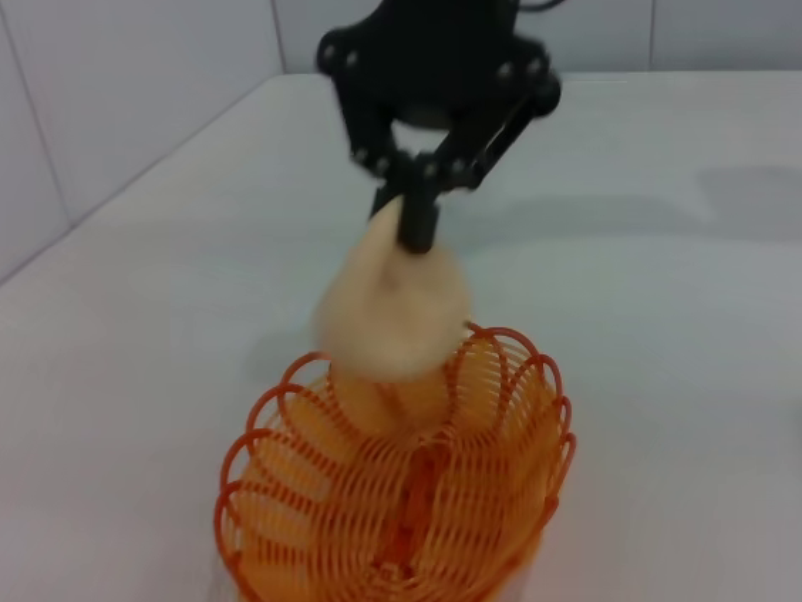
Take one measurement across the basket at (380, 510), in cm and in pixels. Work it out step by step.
True size: about 13.8 cm
Opposite edges: (216, 530), (568, 466)
Size in the image = sqrt((568 - 216)^2 + (530 - 466)^2) = 358 px
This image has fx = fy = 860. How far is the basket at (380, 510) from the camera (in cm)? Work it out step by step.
Depth = focal length * true size / size in the image = 860 * 13.8 / 358 = 33.2 cm
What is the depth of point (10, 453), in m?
0.426
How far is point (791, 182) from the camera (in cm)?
62.5
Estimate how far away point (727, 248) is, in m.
0.552
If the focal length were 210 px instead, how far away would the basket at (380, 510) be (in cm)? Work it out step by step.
Depth = focal length * true size / size in the image = 210 * 13.8 / 358 = 8.1 cm
